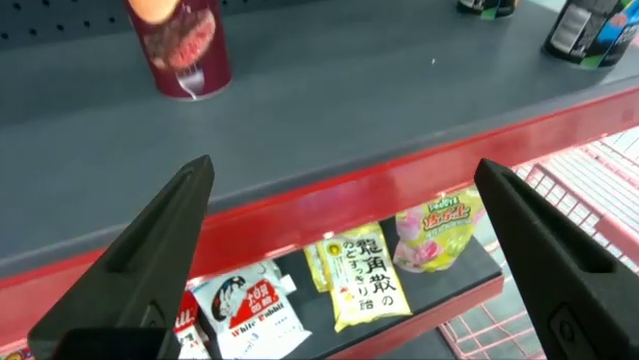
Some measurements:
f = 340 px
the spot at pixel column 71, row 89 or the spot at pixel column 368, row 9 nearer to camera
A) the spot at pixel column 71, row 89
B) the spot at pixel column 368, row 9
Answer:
A)
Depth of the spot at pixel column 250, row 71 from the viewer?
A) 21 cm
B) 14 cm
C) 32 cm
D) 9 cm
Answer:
C)
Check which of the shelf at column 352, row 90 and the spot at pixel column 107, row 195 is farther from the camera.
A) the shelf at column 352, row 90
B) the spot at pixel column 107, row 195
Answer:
A)
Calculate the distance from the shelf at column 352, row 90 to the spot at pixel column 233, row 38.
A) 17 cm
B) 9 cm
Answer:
A)
